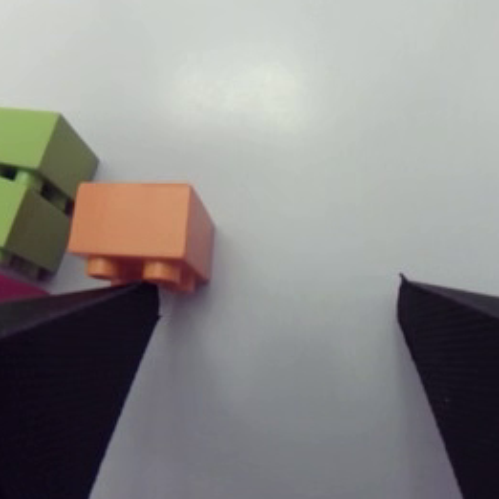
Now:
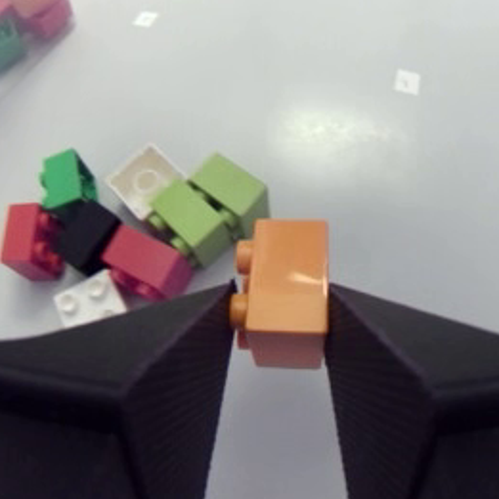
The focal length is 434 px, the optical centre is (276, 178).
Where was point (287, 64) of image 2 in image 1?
out of view
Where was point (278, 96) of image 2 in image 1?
[83, 21]
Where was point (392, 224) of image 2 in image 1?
[272, 109]
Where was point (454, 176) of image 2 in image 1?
[335, 23]
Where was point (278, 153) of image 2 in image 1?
[95, 83]
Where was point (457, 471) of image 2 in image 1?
on the gripper
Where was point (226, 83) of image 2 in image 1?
[23, 34]
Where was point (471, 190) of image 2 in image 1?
[365, 31]
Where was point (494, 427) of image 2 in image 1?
on the gripper
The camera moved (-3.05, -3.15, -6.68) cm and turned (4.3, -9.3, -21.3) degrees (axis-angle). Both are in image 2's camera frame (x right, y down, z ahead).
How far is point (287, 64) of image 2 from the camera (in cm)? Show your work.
Same point in image 1: out of view, so can't triangulate
Depth by eye ~ 27.3 cm
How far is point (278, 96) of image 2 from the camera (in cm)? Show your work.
Same point in image 1: (83, 21)
Lens distortion: too large to triangulate
Depth by eye ~ 25.9 cm
